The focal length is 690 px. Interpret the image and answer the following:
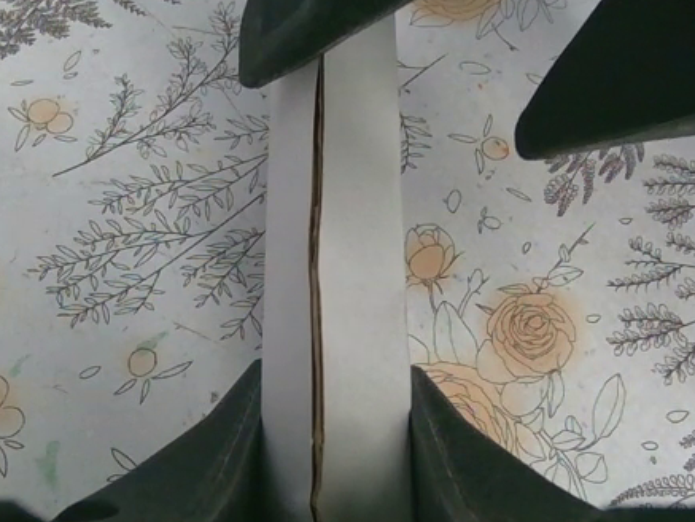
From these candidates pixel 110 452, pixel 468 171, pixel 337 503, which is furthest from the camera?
pixel 468 171

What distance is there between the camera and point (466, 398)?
0.196 m

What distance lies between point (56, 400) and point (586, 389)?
15.2cm

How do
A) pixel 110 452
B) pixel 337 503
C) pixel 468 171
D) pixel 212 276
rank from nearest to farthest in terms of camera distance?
pixel 337 503, pixel 110 452, pixel 212 276, pixel 468 171

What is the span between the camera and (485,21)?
0.838ft

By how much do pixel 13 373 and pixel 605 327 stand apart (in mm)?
174

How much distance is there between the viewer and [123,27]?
0.244 meters

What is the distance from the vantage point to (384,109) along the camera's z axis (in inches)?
5.28

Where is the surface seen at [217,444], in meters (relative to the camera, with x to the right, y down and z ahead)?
(-0.019, 0.027, 0.098)

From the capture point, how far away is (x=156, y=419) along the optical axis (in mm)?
188

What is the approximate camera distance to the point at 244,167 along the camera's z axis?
223mm

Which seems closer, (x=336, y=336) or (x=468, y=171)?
(x=336, y=336)

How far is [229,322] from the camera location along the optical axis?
0.659ft

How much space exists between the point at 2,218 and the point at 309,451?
15.1cm

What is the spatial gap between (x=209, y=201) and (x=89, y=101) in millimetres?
56

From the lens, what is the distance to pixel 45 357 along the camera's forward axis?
0.193 metres

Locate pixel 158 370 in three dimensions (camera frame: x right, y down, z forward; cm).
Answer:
(-5.4, 3.1, 19.4)

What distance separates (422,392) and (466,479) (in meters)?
0.040

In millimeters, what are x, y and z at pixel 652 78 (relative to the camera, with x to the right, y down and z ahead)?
(67, -40, 150)

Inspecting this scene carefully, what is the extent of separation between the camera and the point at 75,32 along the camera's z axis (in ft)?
0.793

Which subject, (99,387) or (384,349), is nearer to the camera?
(384,349)

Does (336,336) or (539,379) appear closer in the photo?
(336,336)

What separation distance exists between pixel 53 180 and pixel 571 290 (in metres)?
0.166
